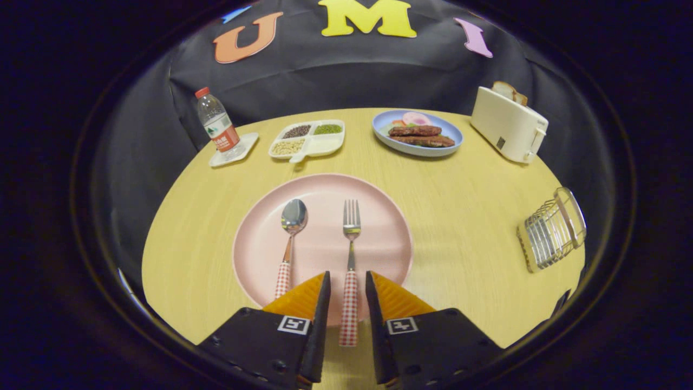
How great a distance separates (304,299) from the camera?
0.315ft

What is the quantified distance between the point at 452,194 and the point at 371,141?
211 millimetres

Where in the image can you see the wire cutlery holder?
[552, 230]

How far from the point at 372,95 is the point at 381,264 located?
0.64 m

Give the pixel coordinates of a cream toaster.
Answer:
(509, 125)

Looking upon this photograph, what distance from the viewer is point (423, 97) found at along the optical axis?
0.53m

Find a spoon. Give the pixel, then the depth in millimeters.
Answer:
(293, 218), 217 millimeters

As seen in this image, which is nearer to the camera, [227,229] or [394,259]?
[394,259]

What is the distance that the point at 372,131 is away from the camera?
388mm

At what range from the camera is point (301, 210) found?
224 millimetres

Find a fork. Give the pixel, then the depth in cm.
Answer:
(351, 230), 20.8 cm

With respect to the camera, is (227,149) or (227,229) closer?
(227,229)

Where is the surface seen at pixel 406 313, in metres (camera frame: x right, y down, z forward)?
(0.032, 0.077, 0.075)

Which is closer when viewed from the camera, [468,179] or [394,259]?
[394,259]

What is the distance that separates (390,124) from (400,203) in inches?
10.22

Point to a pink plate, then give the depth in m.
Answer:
(379, 216), 0.214 m

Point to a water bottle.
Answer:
(217, 128)

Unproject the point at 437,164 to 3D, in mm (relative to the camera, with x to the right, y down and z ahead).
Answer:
(161, -73, 293)

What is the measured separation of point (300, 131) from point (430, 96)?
1.759 feet

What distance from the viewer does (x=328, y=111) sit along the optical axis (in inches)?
19.83

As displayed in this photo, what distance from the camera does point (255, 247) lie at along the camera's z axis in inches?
7.63

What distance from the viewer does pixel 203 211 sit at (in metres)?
0.25

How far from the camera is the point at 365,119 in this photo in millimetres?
435
